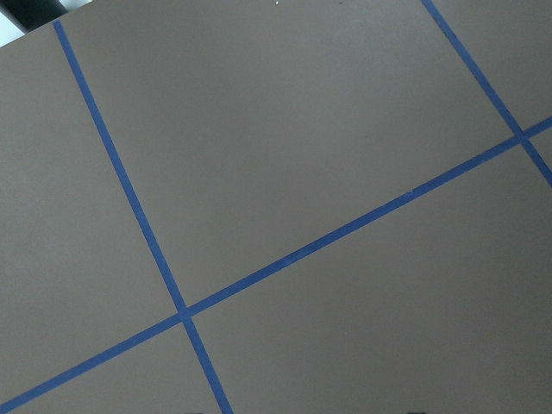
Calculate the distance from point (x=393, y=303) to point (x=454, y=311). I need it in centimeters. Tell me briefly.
Between point (x=393, y=303) and point (x=454, y=311), the distance is 5.9 cm.
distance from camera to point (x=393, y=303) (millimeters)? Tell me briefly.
In this image, the depth of point (x=393, y=303) is roughly 401 mm.
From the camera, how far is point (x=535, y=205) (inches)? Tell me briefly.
Point (x=535, y=205) has a depth from the camera of 16.2 in.
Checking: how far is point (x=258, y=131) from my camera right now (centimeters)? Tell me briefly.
The range from the camera to point (x=258, y=131) is 44.7 cm.
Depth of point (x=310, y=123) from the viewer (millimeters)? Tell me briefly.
In camera coordinates, point (x=310, y=123) has a depth of 445 mm.
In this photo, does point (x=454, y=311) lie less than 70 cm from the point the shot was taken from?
Yes
